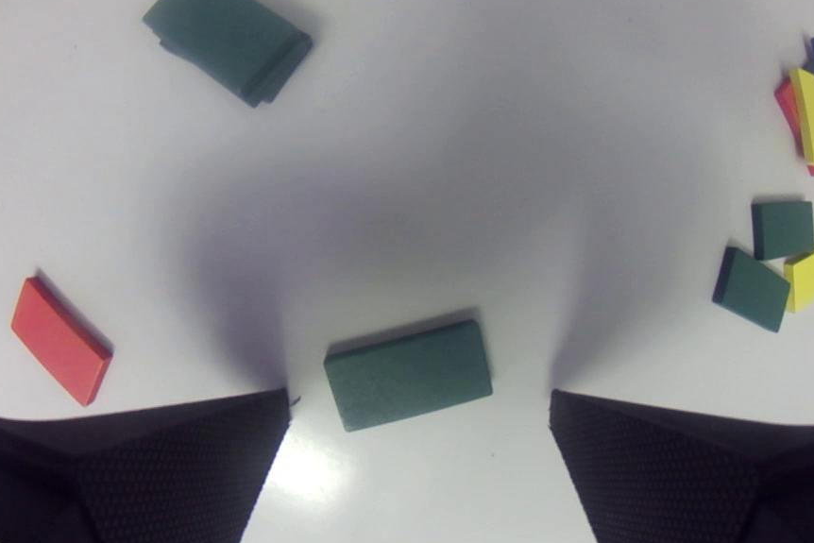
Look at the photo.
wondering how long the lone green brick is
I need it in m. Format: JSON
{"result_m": 0.042}
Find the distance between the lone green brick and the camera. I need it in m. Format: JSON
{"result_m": 0.113}
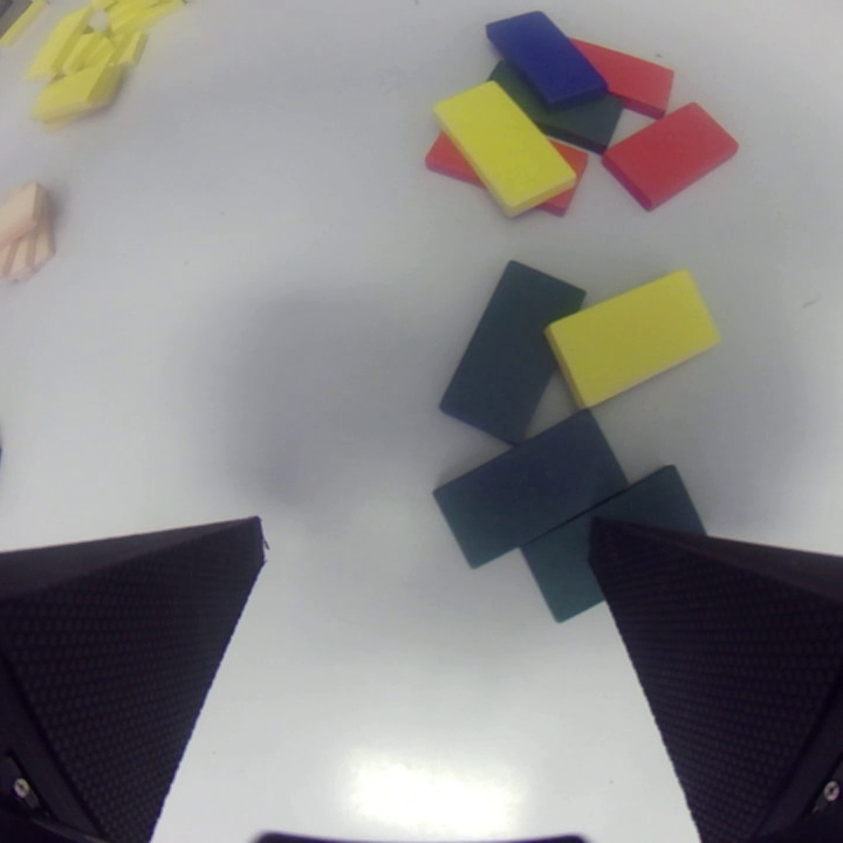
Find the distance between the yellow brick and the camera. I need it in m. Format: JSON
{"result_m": 0.122}
